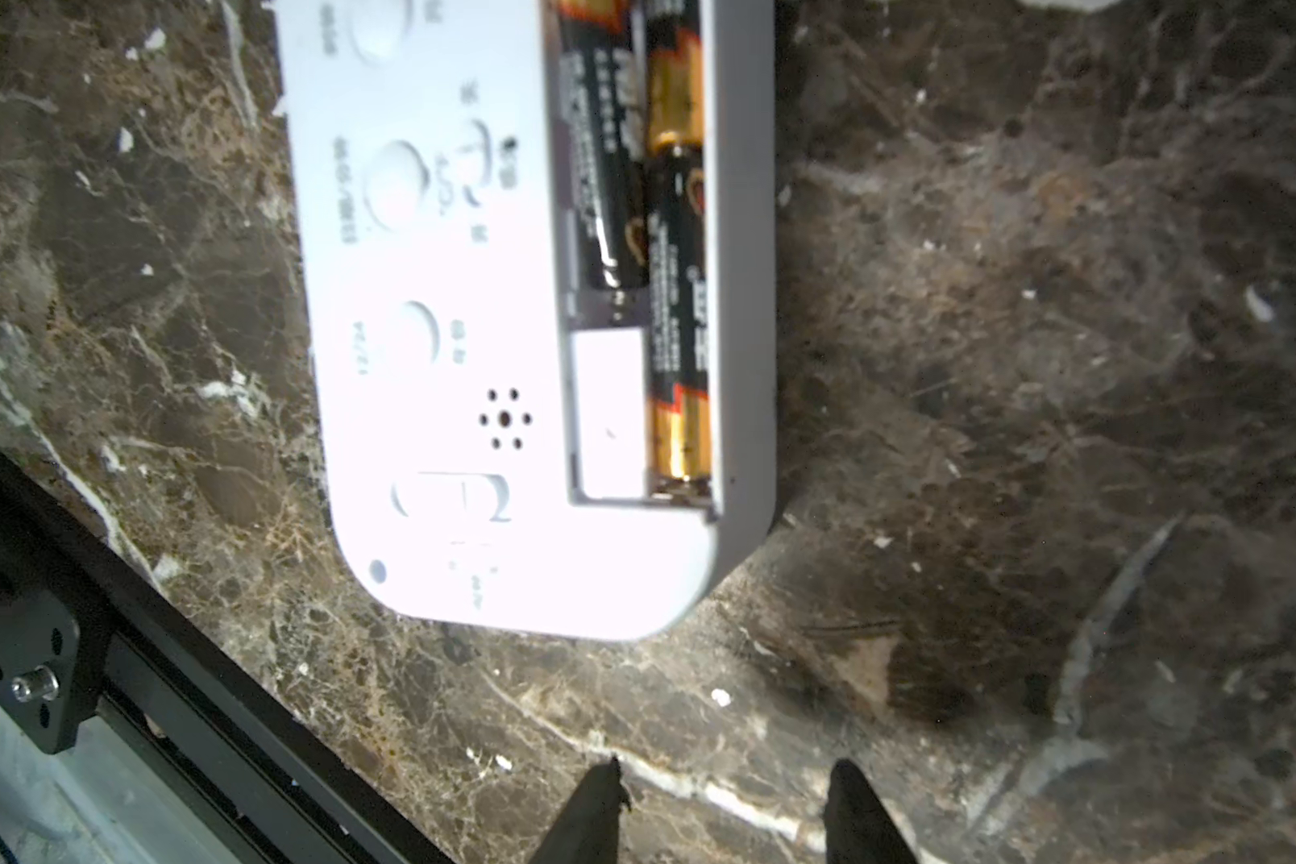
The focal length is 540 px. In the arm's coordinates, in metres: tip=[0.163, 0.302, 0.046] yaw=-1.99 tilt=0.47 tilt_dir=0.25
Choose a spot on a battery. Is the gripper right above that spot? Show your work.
Battery: at (600, 95)
Where the gripper would land: (762, 696)
Error right in the picture ≈ -0.012 m
Error up in the picture ≈ 0.101 m
Picture right, in the arm's axes = (cos(yaw), sin(yaw)) = (cos(-1.99), sin(-1.99)) = (-0.407, -0.913)
Picture up, in the arm's axes = (-sin(yaw), cos(yaw)) = (0.913, -0.407)
Move = error right · picture right + error up · picture up = -0.012 · (-0.407, -0.913) + 0.101 · (0.913, -0.407) = (0.097, -0.030) m
Target = tip + move = (0.163, 0.302) + (0.097, -0.030) = (0.260, 0.272) m
Length of the move = √(0.097² + (-0.030)²) = 0.102 m
Lined up (within 0.02 m)? 0.102 ≥ 0.02, so no
